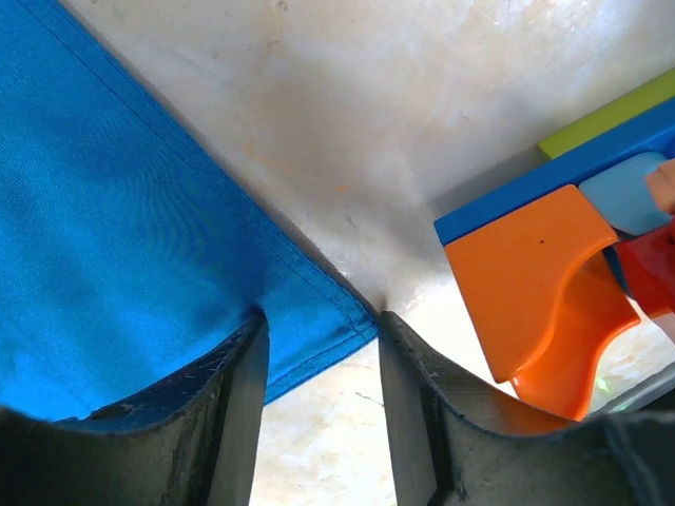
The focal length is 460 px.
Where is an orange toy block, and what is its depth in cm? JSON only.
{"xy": [550, 310], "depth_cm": 8.3}
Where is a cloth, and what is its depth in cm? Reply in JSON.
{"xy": [87, 255], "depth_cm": 12.8}
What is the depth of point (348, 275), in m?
0.140
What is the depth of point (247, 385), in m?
0.103
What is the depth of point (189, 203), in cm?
12.0
